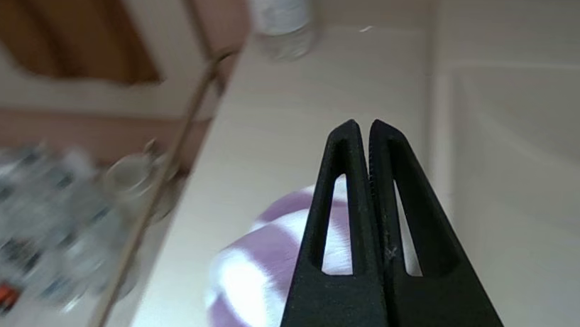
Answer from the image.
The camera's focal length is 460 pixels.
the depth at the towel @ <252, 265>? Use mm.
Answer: Around 252 mm.
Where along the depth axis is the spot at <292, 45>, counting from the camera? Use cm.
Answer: The depth is 56.3 cm.
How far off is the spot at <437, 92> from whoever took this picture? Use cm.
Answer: 40.2 cm from the camera.
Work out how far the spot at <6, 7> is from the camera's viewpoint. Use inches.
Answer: I'd estimate 28.2 in.
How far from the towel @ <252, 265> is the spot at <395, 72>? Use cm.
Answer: 34.5 cm
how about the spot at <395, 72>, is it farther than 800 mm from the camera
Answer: No
